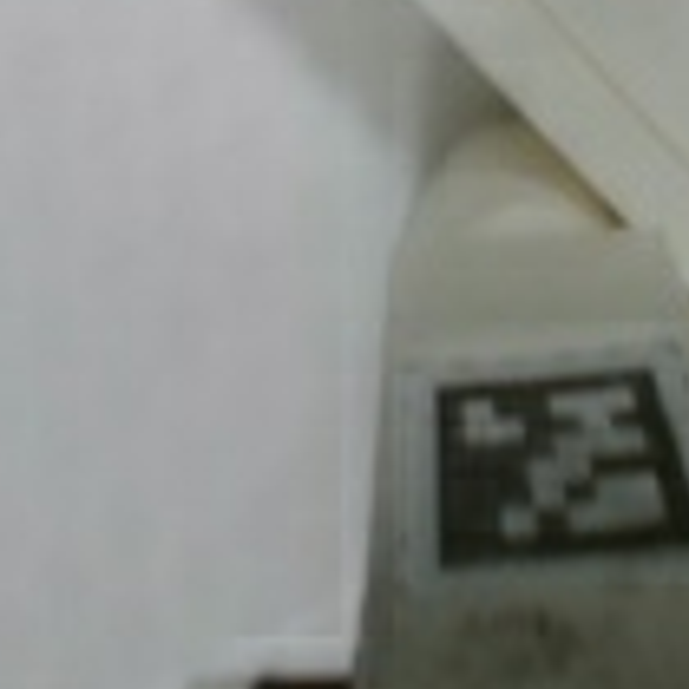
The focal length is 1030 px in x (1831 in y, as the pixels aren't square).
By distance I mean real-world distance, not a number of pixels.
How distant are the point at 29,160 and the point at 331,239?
1.56 inches

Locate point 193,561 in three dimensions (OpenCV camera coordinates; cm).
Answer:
(-2.1, 1.7, 15.4)

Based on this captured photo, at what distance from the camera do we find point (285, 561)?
0.500 feet

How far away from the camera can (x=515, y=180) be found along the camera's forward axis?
125mm

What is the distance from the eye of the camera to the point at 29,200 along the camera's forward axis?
0.146 m

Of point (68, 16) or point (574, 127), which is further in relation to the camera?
point (68, 16)

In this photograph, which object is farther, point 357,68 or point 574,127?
point 357,68

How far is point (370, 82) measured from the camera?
139 mm

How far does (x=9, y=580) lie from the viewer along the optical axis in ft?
0.512

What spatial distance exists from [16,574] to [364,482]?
0.049 meters

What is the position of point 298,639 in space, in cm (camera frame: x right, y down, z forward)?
(-0.6, 2.4, 15.5)

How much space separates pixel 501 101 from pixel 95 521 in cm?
6.6

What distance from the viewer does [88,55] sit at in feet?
0.466

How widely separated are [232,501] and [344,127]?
34 millimetres

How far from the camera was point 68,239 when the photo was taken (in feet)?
0.481

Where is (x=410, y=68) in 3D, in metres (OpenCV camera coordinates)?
(0.009, -0.021, 0.138)

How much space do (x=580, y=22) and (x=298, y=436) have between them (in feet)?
0.187

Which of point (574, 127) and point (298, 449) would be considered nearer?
point (574, 127)

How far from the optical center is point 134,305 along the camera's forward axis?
0.484 feet

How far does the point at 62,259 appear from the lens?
14.7 centimetres
